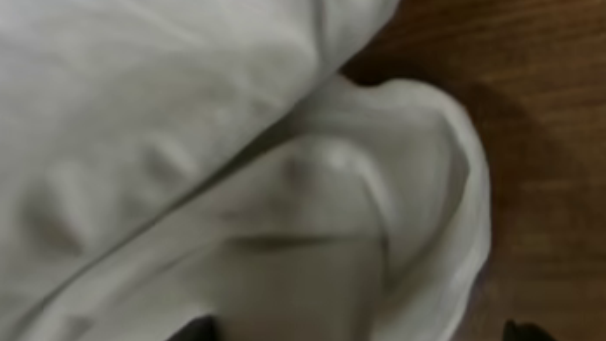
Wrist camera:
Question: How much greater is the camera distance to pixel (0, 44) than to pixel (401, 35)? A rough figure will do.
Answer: 56 millimetres

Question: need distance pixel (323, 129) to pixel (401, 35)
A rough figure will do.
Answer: 31 millimetres

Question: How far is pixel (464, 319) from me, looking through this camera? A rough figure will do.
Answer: 157 millimetres

